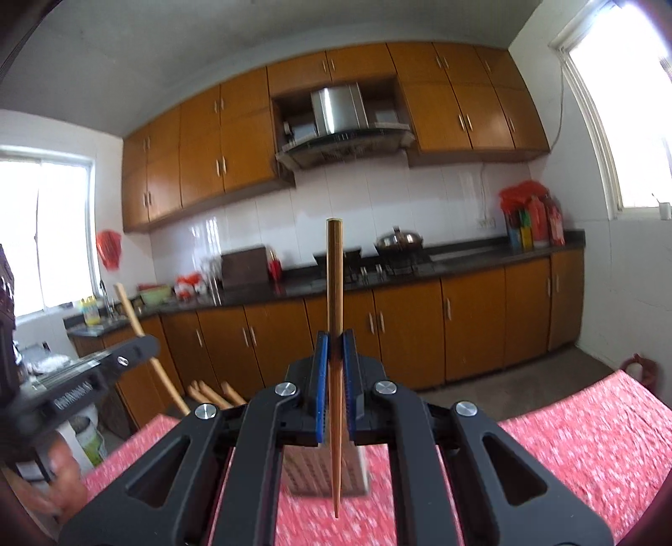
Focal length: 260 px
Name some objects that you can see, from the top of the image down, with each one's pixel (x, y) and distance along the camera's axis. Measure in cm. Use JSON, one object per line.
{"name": "brown wooden cabinet", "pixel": [355, 63], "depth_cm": 134.8}
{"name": "brown wooden cabinet", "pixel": [308, 72], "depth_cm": 139.1}
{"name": "brown wooden cabinet", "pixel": [438, 123], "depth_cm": 135.0}
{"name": "brown wooden cabinet", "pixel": [487, 128], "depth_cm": 130.7}
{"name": "silver range hood", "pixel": [344, 132], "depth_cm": 134.4}
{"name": "brown wooden cabinet", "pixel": [527, 132], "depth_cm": 125.8}
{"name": "brown wooden cabinet", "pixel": [247, 143], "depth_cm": 150.4}
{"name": "brown wooden cabinet", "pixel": [201, 173], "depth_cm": 157.1}
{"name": "red plastic bag", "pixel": [513, 198], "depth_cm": 150.9}
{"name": "brown wooden cabinet", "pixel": [528, 284], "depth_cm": 121.6}
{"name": "brown wooden cabinet", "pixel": [475, 303], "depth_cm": 127.8}
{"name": "brown wooden cabinet", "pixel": [359, 315], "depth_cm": 136.3}
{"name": "brown wooden cabinet", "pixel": [410, 318], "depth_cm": 133.3}
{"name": "brown wooden cabinet", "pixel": [279, 332], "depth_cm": 142.8}
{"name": "brown wooden cabinet", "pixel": [227, 336], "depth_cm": 147.7}
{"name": "brown wooden cabinet", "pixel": [184, 336], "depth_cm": 153.1}

